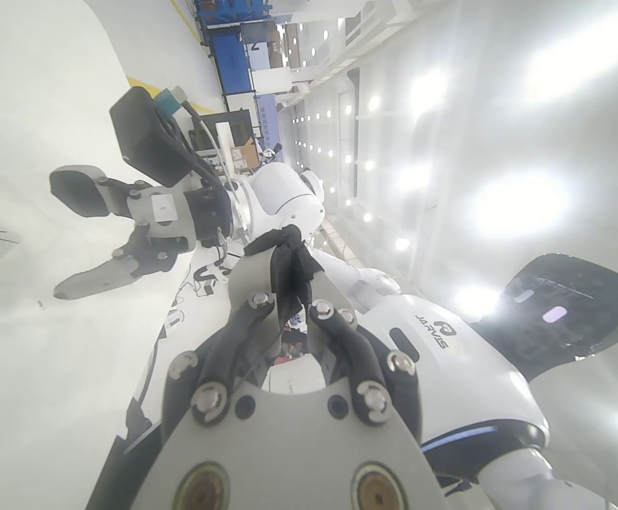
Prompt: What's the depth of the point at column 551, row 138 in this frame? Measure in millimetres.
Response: 2773mm

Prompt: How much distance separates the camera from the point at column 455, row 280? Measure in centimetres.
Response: 427.6cm

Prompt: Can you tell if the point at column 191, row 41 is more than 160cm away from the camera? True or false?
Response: True

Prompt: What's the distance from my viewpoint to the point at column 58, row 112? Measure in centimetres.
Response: 33.2cm

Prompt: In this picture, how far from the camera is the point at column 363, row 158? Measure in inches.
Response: 232.4in

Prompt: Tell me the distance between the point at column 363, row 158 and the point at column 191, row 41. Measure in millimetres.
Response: 4401mm

